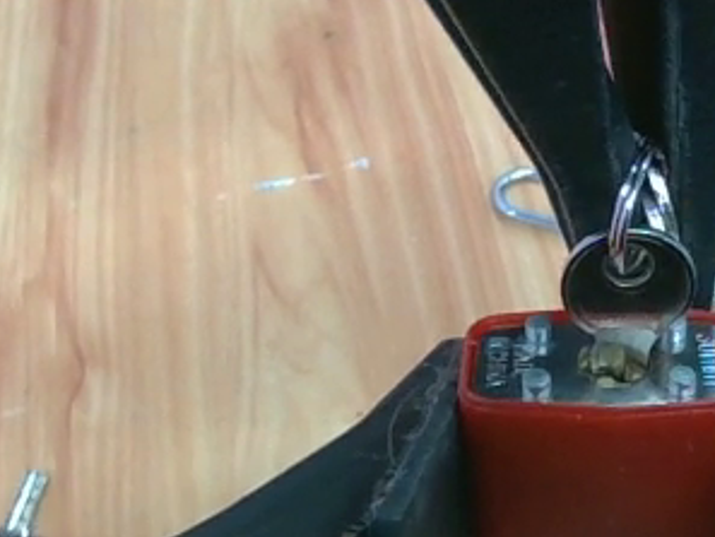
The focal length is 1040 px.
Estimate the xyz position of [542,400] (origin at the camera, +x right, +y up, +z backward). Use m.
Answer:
(0.020, -0.015, -0.113)

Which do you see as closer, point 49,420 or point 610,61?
point 610,61

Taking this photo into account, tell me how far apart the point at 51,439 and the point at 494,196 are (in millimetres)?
166

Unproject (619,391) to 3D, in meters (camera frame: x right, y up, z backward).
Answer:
(0.029, -0.014, -0.112)

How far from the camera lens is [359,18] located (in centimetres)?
43.2

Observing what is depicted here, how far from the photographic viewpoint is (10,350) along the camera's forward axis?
0.386 metres

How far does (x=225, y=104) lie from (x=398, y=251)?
0.097 m

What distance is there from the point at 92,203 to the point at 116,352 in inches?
2.48

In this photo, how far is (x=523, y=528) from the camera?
11.7 centimetres

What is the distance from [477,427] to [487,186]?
0.273 metres

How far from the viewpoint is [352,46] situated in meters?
0.425

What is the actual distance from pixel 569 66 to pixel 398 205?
287mm

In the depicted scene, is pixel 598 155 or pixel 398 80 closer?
pixel 598 155

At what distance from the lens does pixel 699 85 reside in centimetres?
10.0

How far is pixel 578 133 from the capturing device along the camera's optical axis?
0.342 ft

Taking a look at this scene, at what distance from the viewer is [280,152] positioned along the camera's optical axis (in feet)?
1.332

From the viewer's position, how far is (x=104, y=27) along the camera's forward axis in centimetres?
45.3

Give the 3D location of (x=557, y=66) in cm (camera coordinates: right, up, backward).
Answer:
(1.9, 1.9, -9.8)

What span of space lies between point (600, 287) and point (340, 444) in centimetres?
3.4

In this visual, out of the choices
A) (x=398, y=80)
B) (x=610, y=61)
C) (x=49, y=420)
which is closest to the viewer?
(x=610, y=61)

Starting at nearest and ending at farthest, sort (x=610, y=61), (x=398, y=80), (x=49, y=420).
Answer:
(x=610, y=61), (x=49, y=420), (x=398, y=80)

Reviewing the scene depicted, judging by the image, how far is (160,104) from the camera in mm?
428
